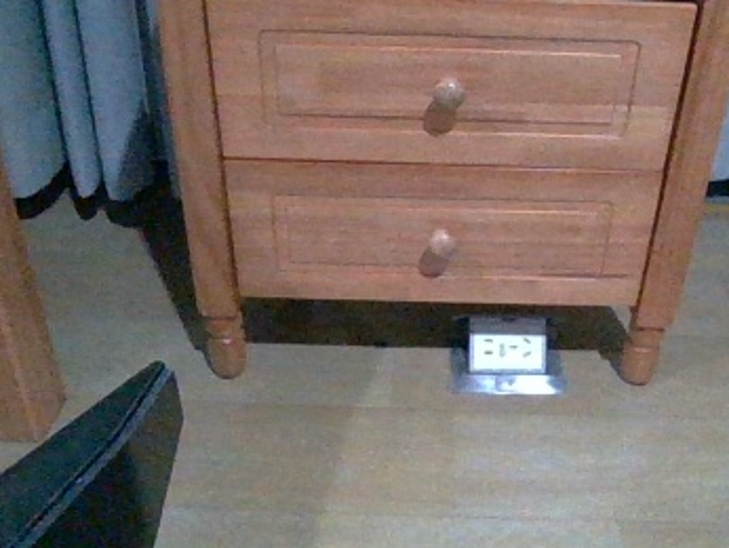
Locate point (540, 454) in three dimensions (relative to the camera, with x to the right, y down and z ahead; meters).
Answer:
(0.162, 0.164, 0.767)

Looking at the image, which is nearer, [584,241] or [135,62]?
[584,241]

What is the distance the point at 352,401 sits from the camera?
32.88 inches

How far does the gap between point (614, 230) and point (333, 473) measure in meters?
0.324

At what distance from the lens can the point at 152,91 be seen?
1.066 m

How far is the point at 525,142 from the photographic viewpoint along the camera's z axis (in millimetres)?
667

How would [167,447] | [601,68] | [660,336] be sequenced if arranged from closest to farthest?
[167,447] < [601,68] < [660,336]

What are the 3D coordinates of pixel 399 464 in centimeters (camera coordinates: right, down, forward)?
(3.3, 17.0, 76.5)

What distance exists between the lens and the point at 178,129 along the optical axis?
67.9 cm

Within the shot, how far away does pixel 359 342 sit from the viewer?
91.2 cm

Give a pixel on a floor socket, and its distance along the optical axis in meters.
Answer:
(510, 348), 0.853 meters

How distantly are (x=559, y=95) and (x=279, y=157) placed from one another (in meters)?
0.231

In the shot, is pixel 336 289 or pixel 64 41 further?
pixel 64 41

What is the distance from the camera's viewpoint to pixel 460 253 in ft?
2.407

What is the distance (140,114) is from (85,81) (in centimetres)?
7.5

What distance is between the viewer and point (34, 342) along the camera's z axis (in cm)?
76.0

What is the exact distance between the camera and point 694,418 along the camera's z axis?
2.625 ft

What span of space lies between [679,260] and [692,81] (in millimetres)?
170
